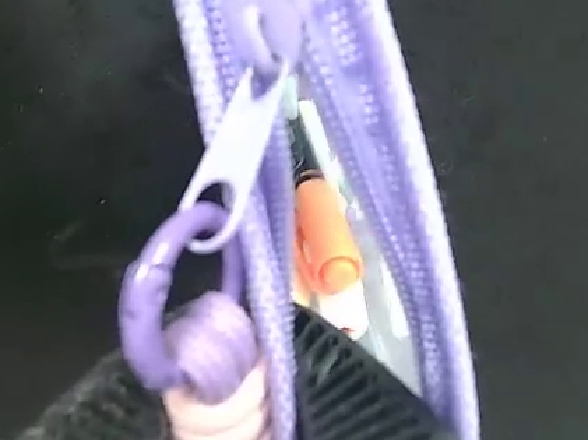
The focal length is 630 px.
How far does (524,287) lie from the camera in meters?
0.338

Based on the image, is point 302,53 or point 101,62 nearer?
point 302,53

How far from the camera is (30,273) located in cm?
25.6

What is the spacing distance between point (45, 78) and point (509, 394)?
0.272m

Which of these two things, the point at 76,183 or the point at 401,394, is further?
the point at 76,183

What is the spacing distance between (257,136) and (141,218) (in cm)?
18.1

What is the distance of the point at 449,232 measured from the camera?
0.323 meters

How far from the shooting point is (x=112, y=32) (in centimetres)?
26.9

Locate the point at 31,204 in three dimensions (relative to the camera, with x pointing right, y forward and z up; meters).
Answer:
(-0.107, 0.257, 0.006)

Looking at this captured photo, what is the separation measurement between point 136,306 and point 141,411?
0.025m

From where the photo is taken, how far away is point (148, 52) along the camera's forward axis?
0.274 metres

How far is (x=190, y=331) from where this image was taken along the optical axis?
0.329ft

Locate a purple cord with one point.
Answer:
[199, 352]

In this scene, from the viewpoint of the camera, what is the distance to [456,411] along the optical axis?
11.0 cm

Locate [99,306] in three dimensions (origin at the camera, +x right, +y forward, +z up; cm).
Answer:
(-8.2, 26.4, -3.7)

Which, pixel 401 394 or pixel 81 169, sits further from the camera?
pixel 81 169

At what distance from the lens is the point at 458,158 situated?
325 millimetres

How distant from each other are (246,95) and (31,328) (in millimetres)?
193

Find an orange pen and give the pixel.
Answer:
[324, 242]
